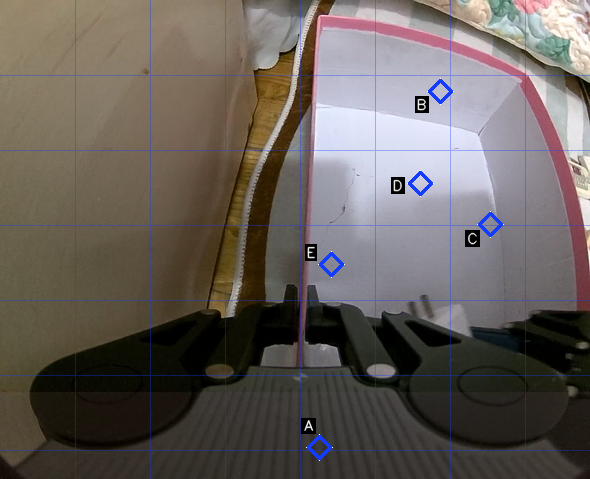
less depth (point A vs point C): Point A
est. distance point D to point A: 24.9 centimetres
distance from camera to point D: 24.4 centimetres
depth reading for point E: 22.7 centimetres
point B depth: 21.4 centimetres
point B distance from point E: 19.4 centimetres
